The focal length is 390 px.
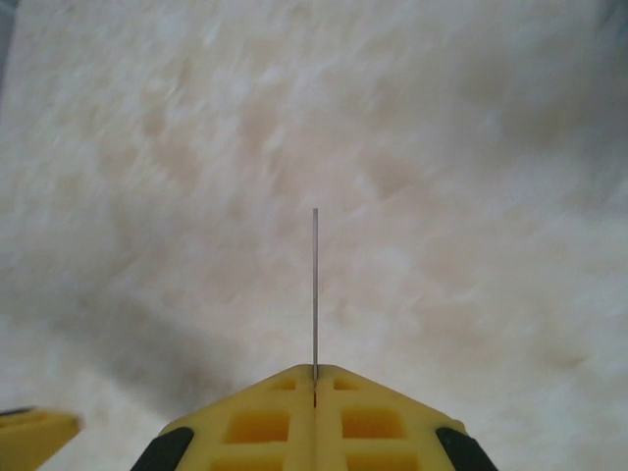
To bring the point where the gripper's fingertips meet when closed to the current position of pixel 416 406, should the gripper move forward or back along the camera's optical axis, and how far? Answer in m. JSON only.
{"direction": "back", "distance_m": 0.023}

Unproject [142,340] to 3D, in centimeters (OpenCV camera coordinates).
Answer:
(-16.0, 9.4, 35.8)

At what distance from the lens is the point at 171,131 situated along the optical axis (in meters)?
0.37

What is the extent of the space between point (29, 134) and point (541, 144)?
59.0cm

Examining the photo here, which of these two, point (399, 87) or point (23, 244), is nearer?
point (399, 87)

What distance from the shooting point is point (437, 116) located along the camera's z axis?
0.817 ft

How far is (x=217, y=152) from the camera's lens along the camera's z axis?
339 mm

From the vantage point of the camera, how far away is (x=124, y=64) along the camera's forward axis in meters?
0.42

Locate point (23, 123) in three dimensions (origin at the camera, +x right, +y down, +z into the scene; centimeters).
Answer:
(-39.7, -15.9, 52.0)

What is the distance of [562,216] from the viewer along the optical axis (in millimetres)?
209

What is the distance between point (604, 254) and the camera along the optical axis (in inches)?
7.82

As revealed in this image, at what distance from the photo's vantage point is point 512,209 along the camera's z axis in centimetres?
22.2

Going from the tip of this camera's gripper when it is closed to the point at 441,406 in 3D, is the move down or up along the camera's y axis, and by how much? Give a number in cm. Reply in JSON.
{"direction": "down", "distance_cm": 6.4}

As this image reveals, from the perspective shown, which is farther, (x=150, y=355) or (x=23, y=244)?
(x=23, y=244)

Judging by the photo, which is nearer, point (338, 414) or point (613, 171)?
point (338, 414)

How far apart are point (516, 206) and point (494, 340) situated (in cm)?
7.8

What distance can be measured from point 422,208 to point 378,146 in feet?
0.18

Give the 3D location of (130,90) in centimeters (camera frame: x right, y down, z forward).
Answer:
(-19.8, -16.0, 41.1)

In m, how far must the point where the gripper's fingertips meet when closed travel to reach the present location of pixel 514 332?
0.17

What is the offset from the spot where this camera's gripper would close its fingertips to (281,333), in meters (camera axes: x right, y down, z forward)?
(-0.025, 0.034, 0.194)

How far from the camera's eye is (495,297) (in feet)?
0.72

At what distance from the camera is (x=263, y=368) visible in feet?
0.95

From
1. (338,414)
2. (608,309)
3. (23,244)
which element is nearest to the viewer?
(338,414)

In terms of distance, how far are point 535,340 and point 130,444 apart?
1.139 ft

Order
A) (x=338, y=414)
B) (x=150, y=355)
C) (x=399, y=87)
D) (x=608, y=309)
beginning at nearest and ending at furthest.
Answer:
(x=338, y=414), (x=608, y=309), (x=399, y=87), (x=150, y=355)

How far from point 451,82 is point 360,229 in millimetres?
111

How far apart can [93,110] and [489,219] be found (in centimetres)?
43.9
